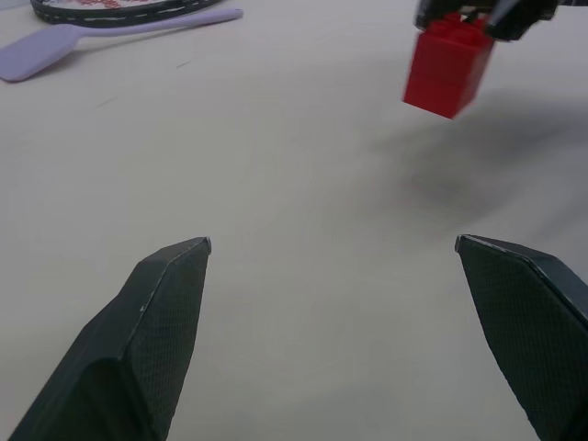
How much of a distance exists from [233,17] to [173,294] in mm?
501

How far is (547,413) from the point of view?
66 millimetres

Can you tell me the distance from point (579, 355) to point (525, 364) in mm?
14

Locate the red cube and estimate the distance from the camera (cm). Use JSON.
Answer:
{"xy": [446, 63], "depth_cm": 19.8}

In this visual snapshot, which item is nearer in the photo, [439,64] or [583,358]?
[583,358]

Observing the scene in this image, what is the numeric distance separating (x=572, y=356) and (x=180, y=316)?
73mm

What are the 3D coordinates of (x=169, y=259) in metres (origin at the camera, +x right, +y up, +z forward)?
(-0.026, -0.008, 0.076)

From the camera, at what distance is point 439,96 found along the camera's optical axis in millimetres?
211

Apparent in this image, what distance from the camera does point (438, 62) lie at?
0.656 ft

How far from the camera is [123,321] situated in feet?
0.201

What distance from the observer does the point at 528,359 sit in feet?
0.234

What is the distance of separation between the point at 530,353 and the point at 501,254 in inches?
0.86

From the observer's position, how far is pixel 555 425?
6.4cm

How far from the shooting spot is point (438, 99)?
21.2cm

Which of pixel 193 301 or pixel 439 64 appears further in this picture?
pixel 439 64

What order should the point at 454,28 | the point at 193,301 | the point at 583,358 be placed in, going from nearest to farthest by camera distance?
the point at 583,358, the point at 193,301, the point at 454,28

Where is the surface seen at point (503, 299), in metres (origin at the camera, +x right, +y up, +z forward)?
(0.047, -0.018, 0.081)

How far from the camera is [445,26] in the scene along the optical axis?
19.7 cm
